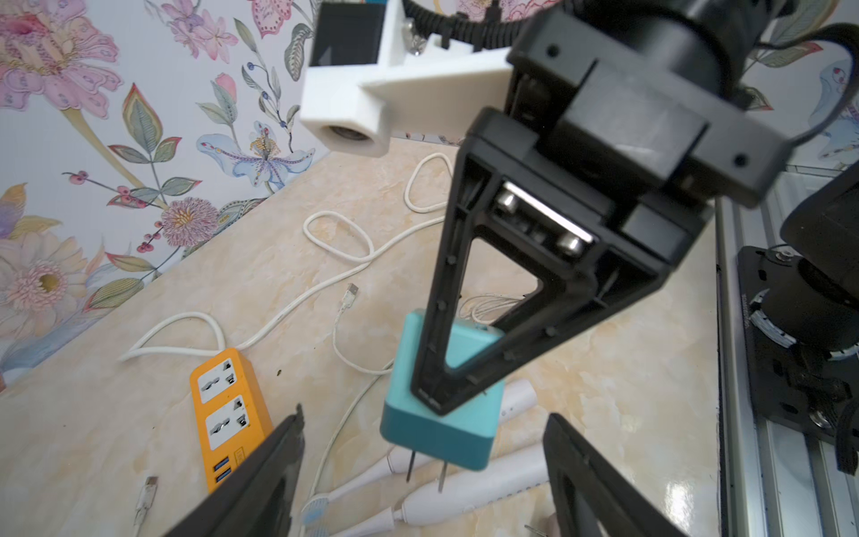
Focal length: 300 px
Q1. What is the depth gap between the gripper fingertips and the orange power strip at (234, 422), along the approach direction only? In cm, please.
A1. 12.3 centimetres more.

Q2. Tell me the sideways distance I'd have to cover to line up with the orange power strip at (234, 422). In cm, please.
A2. Just about 17.6 centimetres to the left.

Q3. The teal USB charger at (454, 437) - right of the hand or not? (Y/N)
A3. Y

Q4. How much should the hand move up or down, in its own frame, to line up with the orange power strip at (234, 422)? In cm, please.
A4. You'd move 16.1 centimetres down.

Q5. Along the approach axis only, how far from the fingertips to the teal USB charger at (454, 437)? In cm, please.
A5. Approximately 0.6 centimetres.

